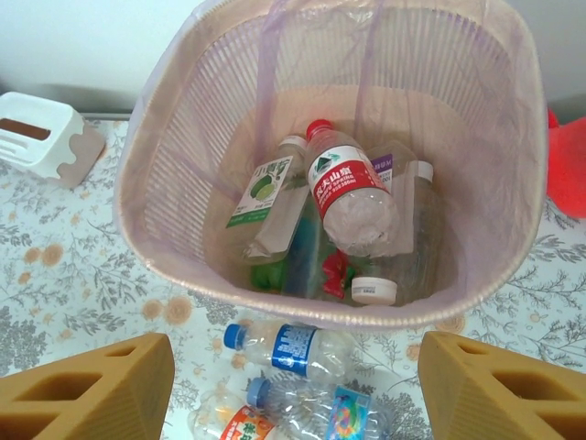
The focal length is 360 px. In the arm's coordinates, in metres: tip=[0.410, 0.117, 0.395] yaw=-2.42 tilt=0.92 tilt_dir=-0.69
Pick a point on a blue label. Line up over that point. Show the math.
Blue label: pixel (294, 339)
Going straight down, the gripper lands at: (359, 382)
Error right in the image ≈ -0.069 m
Error up in the image ≈ 0.044 m
Image right, in the arm's axes = (cos(yaw), sin(yaw)) = (cos(-2.42), sin(-2.42)) = (-0.751, -0.661)
Image up, in the arm's axes = (-sin(yaw), cos(yaw)) = (0.661, -0.751)
Move = error right · image right + error up · image up = -0.069 · (-0.751, -0.661) + 0.044 · (0.661, -0.751) = (0.081, 0.013) m
New position = tip + move = (0.410, 0.117) + (0.081, 0.013) = (0.491, 0.130) m
Distance to move = √(0.081² + 0.013²) = 0.082 m
Lined up before moving (within 0.02 m)? 0.082 ≥ 0.02, so no
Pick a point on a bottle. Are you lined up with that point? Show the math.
Bottle: pixel (309, 352)
Going straight down, the gripper lands at: (359, 382)
Error right in the image ≈ -0.050 m
Error up in the image ≈ 0.031 m
Image right, in the arm's axes = (cos(yaw), sin(yaw)) = (cos(-2.42), sin(-2.42)) = (-0.751, -0.661)
Image up, in the arm's axes = (-sin(yaw), cos(yaw)) = (0.661, -0.751)
Move = error right · image right + error up · image up = -0.050 · (-0.751, -0.661) + 0.031 · (0.661, -0.751) = (0.058, 0.010) m
New position = tip + move = (0.410, 0.117) + (0.058, 0.010) = (0.468, 0.127) m
Distance to move = √(0.058² + 0.010²) = 0.059 m
Lined up (within 0.02 m)? 0.059 ≥ 0.02, so no
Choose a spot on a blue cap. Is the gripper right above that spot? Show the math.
Blue cap: pixel (259, 387)
Going straight down, the gripper lands at: (359, 382)
Error right in the image ≈ -0.113 m
Error up in the image ≈ -0.004 m
Image right, in the arm's axes = (cos(yaw), sin(yaw)) = (cos(-2.42), sin(-2.42)) = (-0.751, -0.661)
Image up, in the arm's axes = (-sin(yaw), cos(yaw)) = (0.661, -0.751)
Move = error right · image right + error up · image up = -0.113 · (-0.751, -0.661) + (-0.004) · (0.661, -0.751) = (0.082, 0.078) m
New position = tip + move = (0.410, 0.117) + (0.082, 0.078) = (0.492, 0.195) m
Distance to move = √(0.082² + 0.078²) = 0.113 m
Lined up (within 0.02 m)? 0.113 ≥ 0.02, so no
